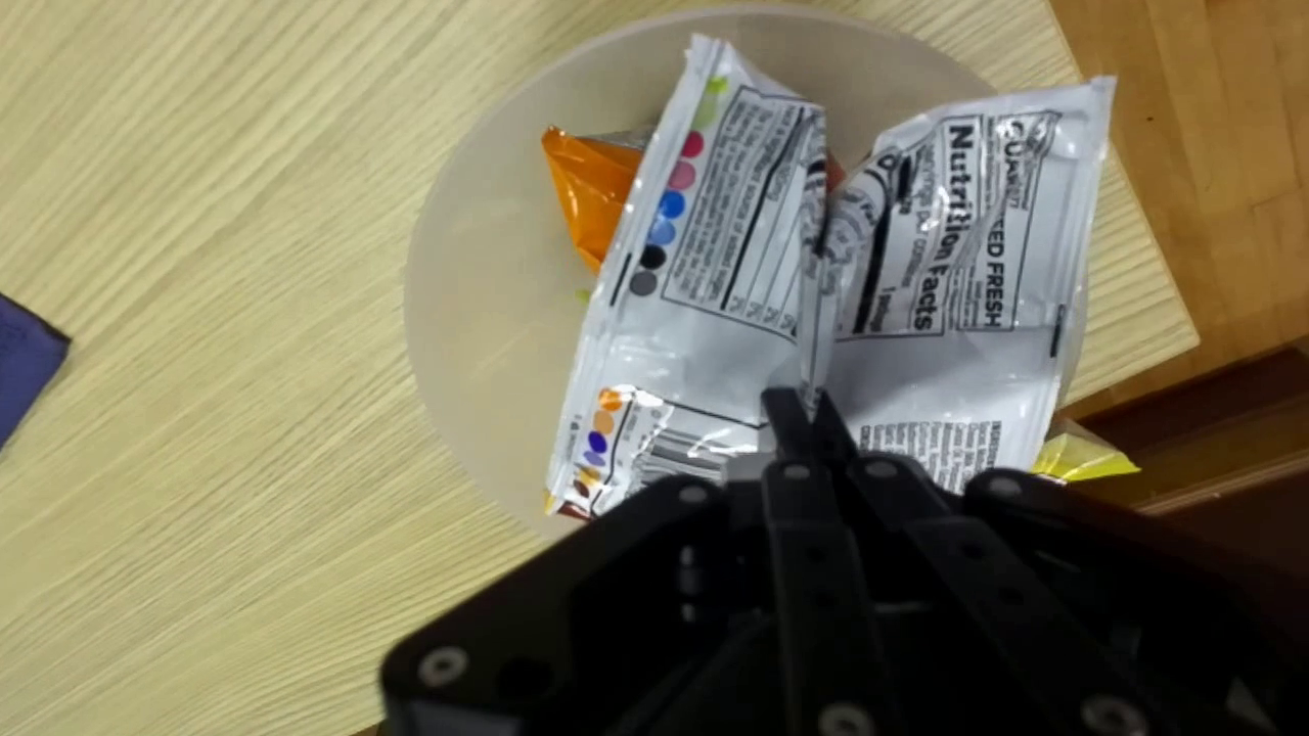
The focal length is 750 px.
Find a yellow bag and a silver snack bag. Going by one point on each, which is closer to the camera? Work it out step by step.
Yellow bag: at (1083, 456), depth ≈ 22.5 cm
Silver snack bag: at (707, 357), depth ≈ 17.1 cm
Compare the depths: 17.1 < 22.5
Closer: silver snack bag
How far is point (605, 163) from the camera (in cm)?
21.3
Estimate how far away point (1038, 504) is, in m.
0.12
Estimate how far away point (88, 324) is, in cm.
33.9
